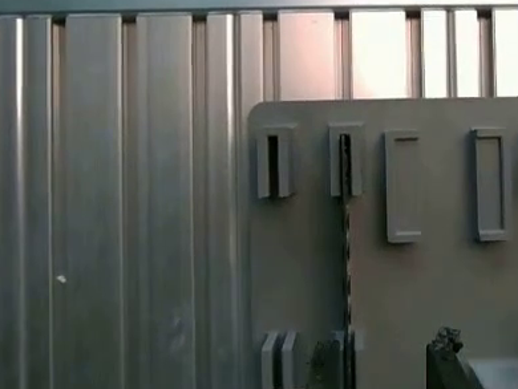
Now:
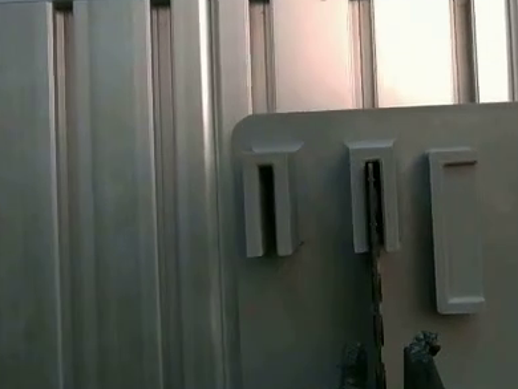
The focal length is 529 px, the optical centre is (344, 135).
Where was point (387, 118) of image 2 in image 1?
[357, 106]
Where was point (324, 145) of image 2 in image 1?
[313, 124]
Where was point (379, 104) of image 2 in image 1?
[353, 96]
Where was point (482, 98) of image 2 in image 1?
[427, 94]
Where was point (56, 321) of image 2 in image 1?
[119, 245]
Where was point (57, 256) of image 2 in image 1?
[121, 198]
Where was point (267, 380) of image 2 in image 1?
[268, 289]
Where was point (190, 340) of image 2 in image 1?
[214, 260]
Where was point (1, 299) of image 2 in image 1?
[80, 228]
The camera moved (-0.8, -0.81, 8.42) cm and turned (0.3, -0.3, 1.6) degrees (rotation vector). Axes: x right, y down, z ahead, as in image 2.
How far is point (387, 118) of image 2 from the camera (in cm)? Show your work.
Same point in image 1: (357, 106)
Lens distortion: small
Corrected for the turn = (357, 106) rotated by (-0.3, 0.3, -1.6) degrees = (359, 108)
Shift in x = 359 - 387 = -28 px
Pixels from centre = 359 - 344 = 15 px
Depth = (focal length * move right - pixels from centre * move ahead) / shift = (529 * (-0.8) - 15 * 8.42) / (-28) = (-423.2 - 126.3) / (-28) = -549.5 / (-28) = 19.6 cm
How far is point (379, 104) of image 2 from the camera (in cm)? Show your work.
Same point in image 1: (353, 96)
Lens distortion: small
Corrected for the turn = (353, 96) rotated by (-0.3, 0.3, -1.6) degrees = (355, 99)
Shift in x = 355 - 379 = -24 px
Pixels from centre = 355 - 344 = 11 px
Depth = (focal length * move right - pixels from centre * move ahead) / shift = (529 * (-0.8) - 11 * 8.42) / (-24) = (-423.2 - 92.62) / (-24) = -515.82 / (-24) = 21.5 cm
